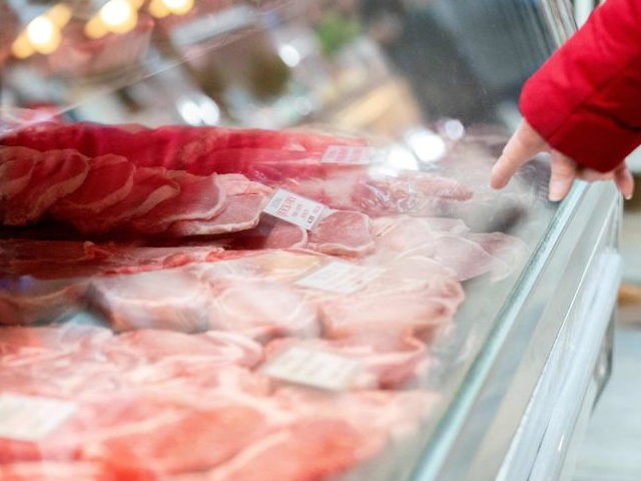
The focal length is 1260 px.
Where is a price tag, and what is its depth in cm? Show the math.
Position in the image: (313, 369)
Opposite edges: (265, 364), (357, 373)
Size in the image = √((357 − 265)² + (373 − 364)²) = 92 px
Physical size ≈ 7.0 cm
Depth = focal length × physical size / size in the image = 1260 × 7.0 / 92 = 95.9 cm
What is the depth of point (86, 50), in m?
1.19
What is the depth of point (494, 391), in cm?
96.5
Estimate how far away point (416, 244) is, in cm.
116.5
